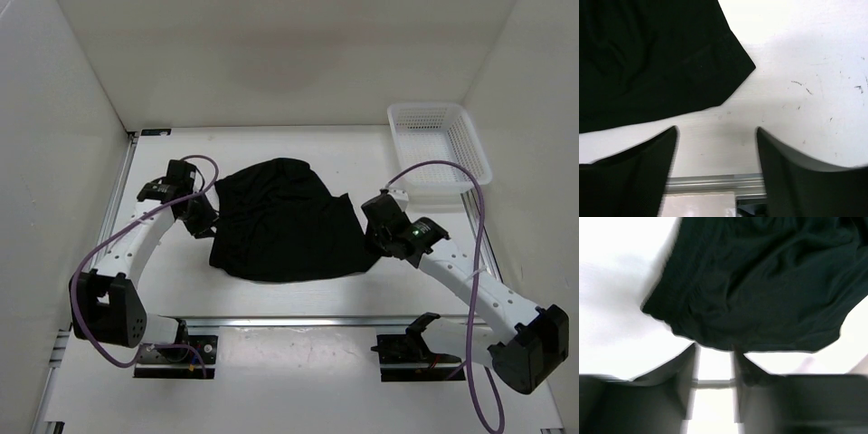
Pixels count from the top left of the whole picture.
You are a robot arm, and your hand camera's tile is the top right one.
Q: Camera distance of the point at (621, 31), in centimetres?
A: 22.3 cm.
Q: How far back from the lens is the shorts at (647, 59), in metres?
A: 0.234 m.
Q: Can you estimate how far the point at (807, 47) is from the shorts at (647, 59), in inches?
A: 8.2 in.
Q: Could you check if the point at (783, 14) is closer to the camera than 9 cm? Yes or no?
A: No.
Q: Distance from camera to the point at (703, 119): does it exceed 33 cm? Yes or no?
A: No.
